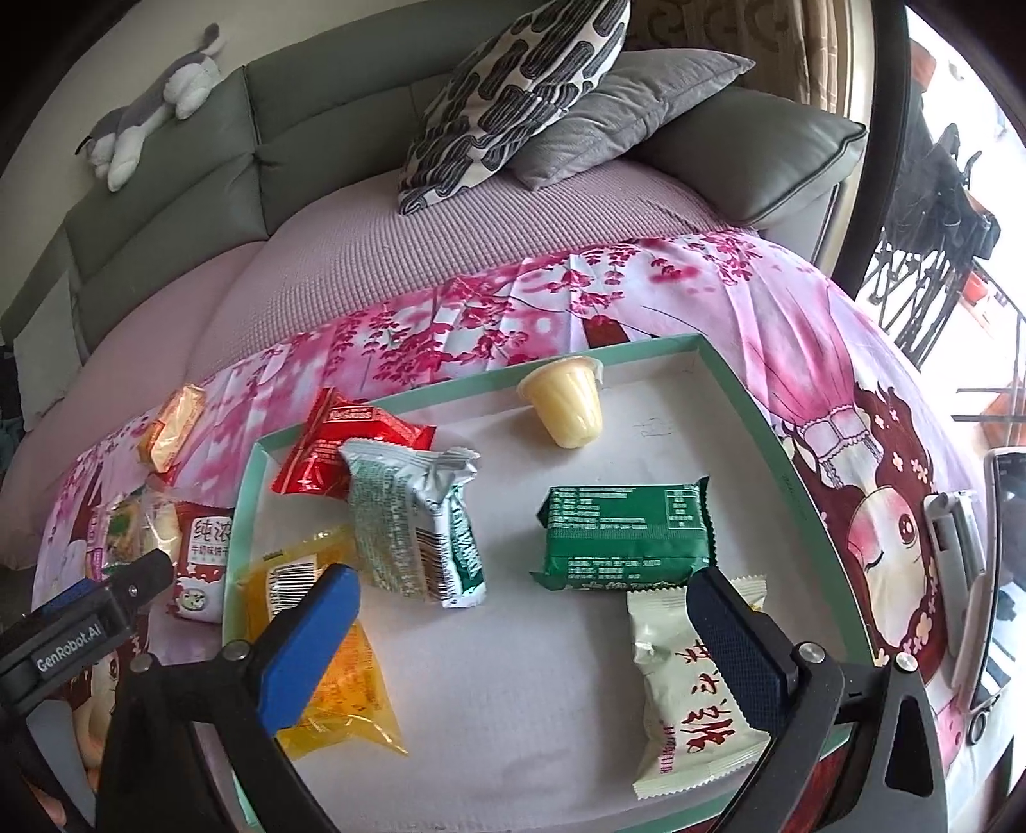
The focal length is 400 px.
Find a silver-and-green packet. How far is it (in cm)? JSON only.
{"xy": [418, 526], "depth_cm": 14.5}
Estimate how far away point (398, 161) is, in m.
0.640
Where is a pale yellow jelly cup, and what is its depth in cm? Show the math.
Position in the image: (567, 404)
Edges: (547, 363), (601, 433)
Apparent span = √((601 − 547)² + (433 − 363)²) = 88 px
Physical span ≈ 4.5 cm
Depth = focal length × physical span ÷ apparent span = 400 × 4.5 ÷ 88 = 20.5 cm
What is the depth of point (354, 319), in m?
0.323
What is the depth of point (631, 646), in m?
0.153
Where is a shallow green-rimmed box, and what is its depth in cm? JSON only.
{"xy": [736, 391], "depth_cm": 19.7}
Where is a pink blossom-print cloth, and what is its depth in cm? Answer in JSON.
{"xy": [513, 302], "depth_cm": 30.0}
